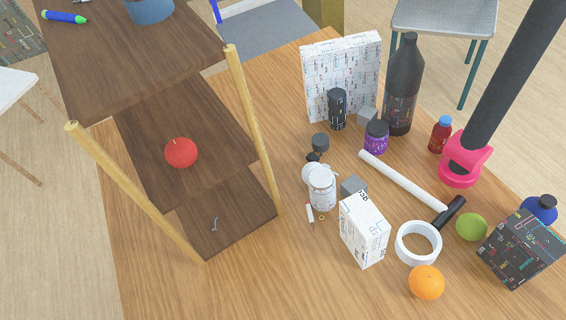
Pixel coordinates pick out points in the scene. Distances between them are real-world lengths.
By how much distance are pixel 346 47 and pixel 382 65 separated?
4.392ft

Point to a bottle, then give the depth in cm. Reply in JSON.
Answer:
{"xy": [402, 85], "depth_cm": 86.8}

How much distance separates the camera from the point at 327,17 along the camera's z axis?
6.596ft

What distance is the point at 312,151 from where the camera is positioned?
1.02 meters

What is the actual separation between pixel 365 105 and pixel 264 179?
377 millimetres

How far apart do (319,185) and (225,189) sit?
0.30 m

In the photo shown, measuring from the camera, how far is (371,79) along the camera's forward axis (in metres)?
1.00

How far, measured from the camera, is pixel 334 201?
2.925 ft

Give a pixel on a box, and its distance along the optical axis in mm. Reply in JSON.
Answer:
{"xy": [363, 229], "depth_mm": 688}

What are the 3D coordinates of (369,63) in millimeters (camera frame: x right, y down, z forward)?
(235, -264, 949)

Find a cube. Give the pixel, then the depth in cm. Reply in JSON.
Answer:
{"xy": [366, 115], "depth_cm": 102.9}

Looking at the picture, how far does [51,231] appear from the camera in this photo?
175.9 cm

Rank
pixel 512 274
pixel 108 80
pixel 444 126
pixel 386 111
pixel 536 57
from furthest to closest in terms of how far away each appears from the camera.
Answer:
pixel 386 111
pixel 444 126
pixel 512 274
pixel 536 57
pixel 108 80

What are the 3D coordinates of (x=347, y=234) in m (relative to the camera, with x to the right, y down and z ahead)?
(0.146, 0.168, 0.790)

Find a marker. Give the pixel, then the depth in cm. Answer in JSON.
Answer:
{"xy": [63, 17], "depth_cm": 60.9}

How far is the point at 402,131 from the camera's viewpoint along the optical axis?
1.01 meters

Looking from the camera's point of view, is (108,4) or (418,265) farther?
(418,265)

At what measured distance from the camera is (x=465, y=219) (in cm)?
79.2

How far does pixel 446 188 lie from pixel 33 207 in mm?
2010

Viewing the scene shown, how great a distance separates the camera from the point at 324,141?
1.01 metres

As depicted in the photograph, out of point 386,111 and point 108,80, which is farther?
point 386,111
